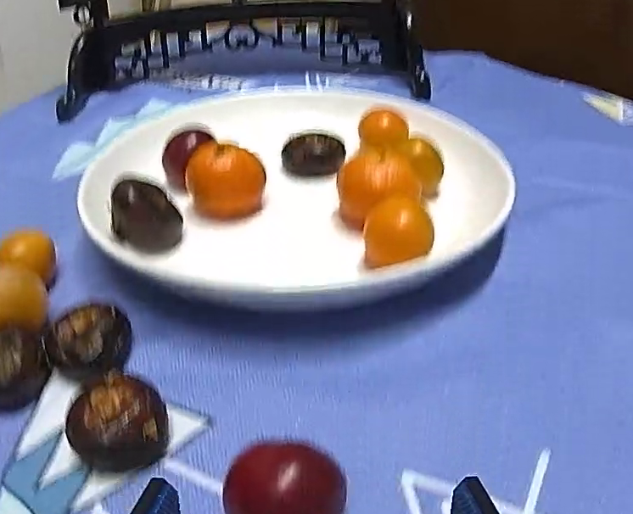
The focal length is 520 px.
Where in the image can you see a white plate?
[476,218]

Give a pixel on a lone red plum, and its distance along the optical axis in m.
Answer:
(285, 498), 0.135 m

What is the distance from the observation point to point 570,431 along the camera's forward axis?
185 mm

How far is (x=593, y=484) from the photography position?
16.4 cm

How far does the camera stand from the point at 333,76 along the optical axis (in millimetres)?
568

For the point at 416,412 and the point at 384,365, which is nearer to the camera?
the point at 416,412

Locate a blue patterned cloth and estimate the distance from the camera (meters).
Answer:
(612, 371), 0.210 meters

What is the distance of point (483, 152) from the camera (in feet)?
1.068

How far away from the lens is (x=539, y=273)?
0.878 feet

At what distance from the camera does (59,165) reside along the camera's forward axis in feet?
1.329

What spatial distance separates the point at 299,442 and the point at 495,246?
0.608 feet

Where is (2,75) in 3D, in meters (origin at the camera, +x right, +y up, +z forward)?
(-0.856, 0.544, 1.204)

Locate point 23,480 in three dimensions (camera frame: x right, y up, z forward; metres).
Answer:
(-0.118, -0.084, 0.170)

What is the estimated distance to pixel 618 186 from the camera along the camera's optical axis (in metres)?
0.353

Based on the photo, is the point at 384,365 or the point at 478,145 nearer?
the point at 384,365

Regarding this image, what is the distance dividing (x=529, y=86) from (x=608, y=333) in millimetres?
422

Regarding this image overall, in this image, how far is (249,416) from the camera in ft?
0.646

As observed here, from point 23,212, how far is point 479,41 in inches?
42.91

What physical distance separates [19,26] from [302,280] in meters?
1.412

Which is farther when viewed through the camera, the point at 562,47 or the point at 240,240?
the point at 562,47
